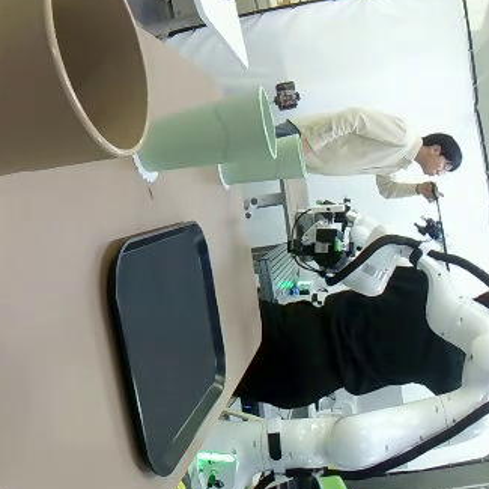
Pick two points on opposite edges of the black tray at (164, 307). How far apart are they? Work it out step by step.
Physical size ≈ 26.6 cm
Opposite edges: (151, 232), (187, 449)
Size in the image = √((187 − 151)² + (449 − 232)²) = 220 px
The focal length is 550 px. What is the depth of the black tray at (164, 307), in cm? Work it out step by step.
Depth = focal length × physical size ÷ size in the image = 550 × 26.6 ÷ 220 = 66.5 cm
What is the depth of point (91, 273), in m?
0.504
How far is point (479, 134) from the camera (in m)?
3.142
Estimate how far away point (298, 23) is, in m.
3.274
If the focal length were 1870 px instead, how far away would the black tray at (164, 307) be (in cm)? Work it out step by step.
Depth = focal length × physical size ÷ size in the image = 1870 × 26.6 ÷ 220 = 226.1 cm
